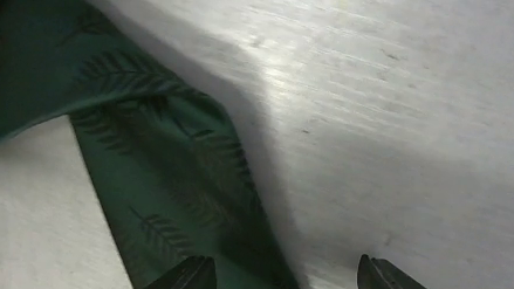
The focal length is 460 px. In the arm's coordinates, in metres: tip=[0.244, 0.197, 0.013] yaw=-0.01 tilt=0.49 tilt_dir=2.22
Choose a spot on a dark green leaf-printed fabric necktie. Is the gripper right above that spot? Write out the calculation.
Dark green leaf-printed fabric necktie: at (14, 54)
Spot straight below the gripper: (284, 247)
Error right in the picture ≈ -0.078 m
Error up in the picture ≈ 0.061 m
Picture right, in the arm's axes = (cos(yaw), sin(yaw)) = (cos(-0.01), sin(-0.01)) = (1.000, -0.010)
Picture up, in the arm's axes = (-sin(yaw), cos(yaw)) = (0.010, 1.000)
Move = error right · picture right + error up · picture up = -0.078 · (1.000, -0.010) + 0.061 · (0.010, 1.000) = (-0.077, 0.062) m
Target = tip + move = (0.244, 0.197) + (-0.077, 0.062) = (0.167, 0.259) m
Distance to move = √((-0.077)² + 0.062²) = 0.099 m
Lined up (within 0.02 m)? 0.099 ≥ 0.02, so no
